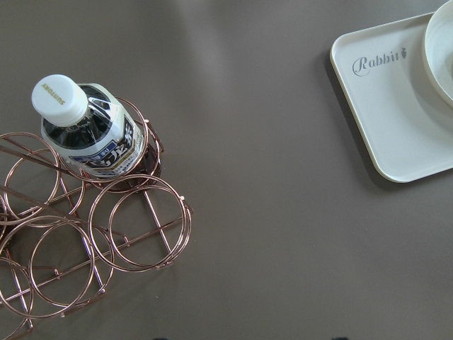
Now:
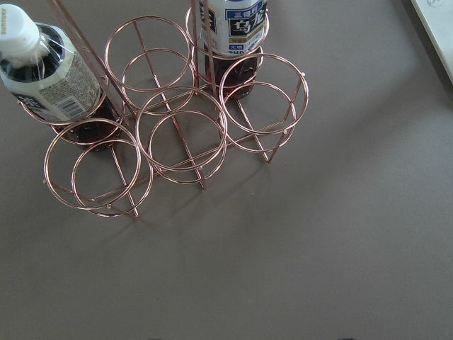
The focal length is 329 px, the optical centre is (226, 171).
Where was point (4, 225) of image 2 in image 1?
out of view
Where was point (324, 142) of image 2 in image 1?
[235, 235]
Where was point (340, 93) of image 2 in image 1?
[255, 179]
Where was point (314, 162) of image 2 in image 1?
[224, 258]
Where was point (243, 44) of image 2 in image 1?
[112, 171]
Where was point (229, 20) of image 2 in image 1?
[82, 162]
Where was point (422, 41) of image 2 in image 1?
[344, 116]
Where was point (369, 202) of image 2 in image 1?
[280, 301]
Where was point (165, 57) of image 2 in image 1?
hidden
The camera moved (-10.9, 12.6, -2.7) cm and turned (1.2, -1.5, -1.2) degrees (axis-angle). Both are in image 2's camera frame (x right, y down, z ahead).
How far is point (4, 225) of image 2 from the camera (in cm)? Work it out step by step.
Same point in image 1: out of view, so can't triangulate
Estimated depth ≈ 39.9 cm
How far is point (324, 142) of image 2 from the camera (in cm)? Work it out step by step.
Same point in image 1: (235, 235)
Lens distortion: small
With the camera's turn undone = (235, 235) rotated by (-1.2, 1.5, 1.2) degrees = (242, 243)
Disparity in y = 243 - 142 = 101 px
Pixels from centre = 243 - 171 = 72 px
Depth = (focal length * move down - pixels from centre * move ahead) / disparity = (329 * 12.6 - 72 * (-2.7)) / 101 = (4145.4 - (-194.4)) / 101 = 4339.8 / 101 = 43.0 cm
